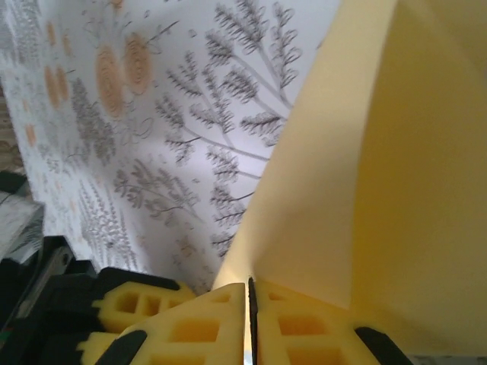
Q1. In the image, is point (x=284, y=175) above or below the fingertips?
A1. above

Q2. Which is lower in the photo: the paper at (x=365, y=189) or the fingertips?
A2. the fingertips

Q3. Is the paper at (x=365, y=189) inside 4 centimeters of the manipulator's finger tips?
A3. nope

